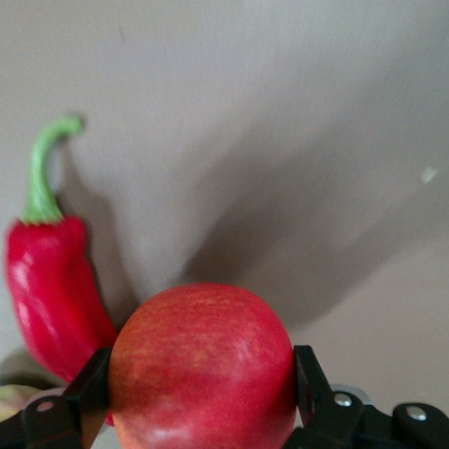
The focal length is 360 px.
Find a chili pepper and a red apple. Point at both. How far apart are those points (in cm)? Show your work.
Chili pepper: pixel (65, 323), depth ~ 16.5 cm
Red apple: pixel (202, 374), depth ~ 12.1 cm
Gap across the image ~ 6.7 cm
Depth gap = 16.5 - 12.1 = 4.4 cm
Total distance = sqrt(gap across the image**2 + depth gap**2) = sqrt(6.7**2 + 4.4**2) = 8.0 cm
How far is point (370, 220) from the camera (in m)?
0.179
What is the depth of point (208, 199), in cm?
18.1
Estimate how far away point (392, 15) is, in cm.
14.8
